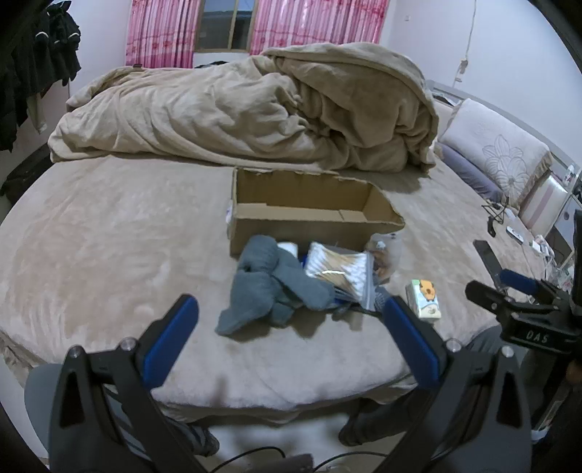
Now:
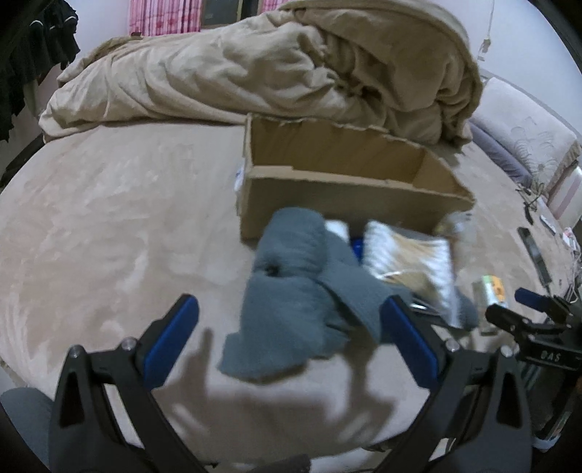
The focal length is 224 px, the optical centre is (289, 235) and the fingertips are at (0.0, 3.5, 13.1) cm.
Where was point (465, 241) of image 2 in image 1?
[389, 254]
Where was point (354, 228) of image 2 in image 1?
[303, 247]
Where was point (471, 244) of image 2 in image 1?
[396, 256]
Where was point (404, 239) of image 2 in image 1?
[333, 253]
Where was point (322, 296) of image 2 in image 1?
[274, 283]
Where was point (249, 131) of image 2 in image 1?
[235, 182]
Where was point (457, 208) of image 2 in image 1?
[386, 230]
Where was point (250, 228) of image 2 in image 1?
[235, 247]
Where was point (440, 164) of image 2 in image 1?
[383, 196]
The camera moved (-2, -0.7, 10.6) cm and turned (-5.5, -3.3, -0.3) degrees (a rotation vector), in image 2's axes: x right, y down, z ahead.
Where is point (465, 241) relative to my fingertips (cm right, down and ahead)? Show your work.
Match in image 1: (389, 254)
Lens distortion: too large to triangulate
Estimated depth ≈ 16.9 cm
Right of the camera ≈ 17.1 cm
Down from the camera ≈ 0.5 cm
From the fingertips = (right, down, depth) − fingertips = (17.1, 0.5, 16.9) − (0.0, 3.5, 13.1) = (17.1, -3.0, 3.8) cm
Would closing now pinch that exact spot? no
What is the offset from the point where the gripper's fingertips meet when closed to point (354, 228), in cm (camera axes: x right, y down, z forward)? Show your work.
Match in image 1: (303, 247)
Lens distortion: small
With the camera's turn undone = (303, 247) rotated by (5.5, 3.3, 0.3) degrees = (316, 226)
Disparity in x = 316 − 354 = -38 px
Pixels from centre = 316 − 289 = 27 px
Depth = (focal length × move right − pixels from centre × move ahead) / disparity = (224 × (-2) − 27 × 10.6) / (-38) = (-448 − 286.2) / (-38) = -734.2 / (-38) = 19.3 cm
Right of the camera ≈ 5.8 cm
Down from the camera ≈ -0.6 cm
From the fingertips = (right, down, depth) − fingertips = (5.8, -0.6, 19.3) − (0.0, 3.5, 13.1) = (5.8, -4.1, 6.2) cm
Would closing now pinch that exact spot? no
